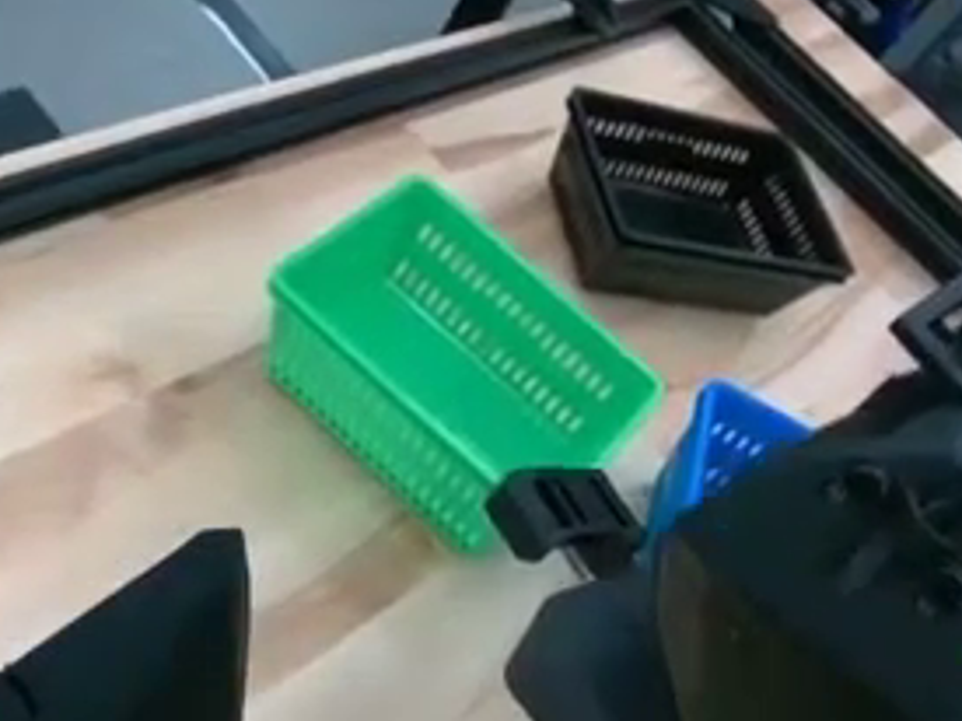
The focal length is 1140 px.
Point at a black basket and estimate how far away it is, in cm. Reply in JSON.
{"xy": [694, 211], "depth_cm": 68.9}
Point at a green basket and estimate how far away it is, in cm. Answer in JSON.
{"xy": [460, 372], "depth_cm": 54.9}
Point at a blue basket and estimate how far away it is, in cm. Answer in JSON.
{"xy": [739, 428], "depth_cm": 52.8}
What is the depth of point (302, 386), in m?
0.486
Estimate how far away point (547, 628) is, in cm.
31.4
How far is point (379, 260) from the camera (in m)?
0.544
